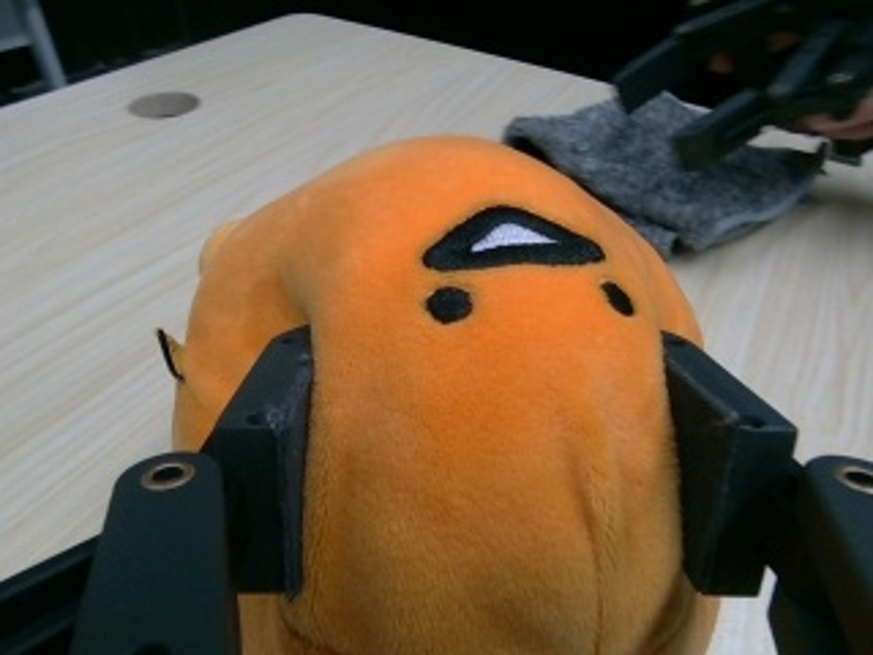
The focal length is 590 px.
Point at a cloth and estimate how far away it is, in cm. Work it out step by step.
Pixel: (647, 170)
Opposite edges: (517, 119), (775, 216)
Apparent span = sqrt((775 - 517)^2 + (216 - 119)^2) = 276 px
Real span ≈ 15.2 cm
Depth = focal length * real span / apparent span = 590 * 15.2 / 276 = 32.5 cm
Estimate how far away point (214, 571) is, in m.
0.05
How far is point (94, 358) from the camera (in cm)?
24.3
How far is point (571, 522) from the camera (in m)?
0.07
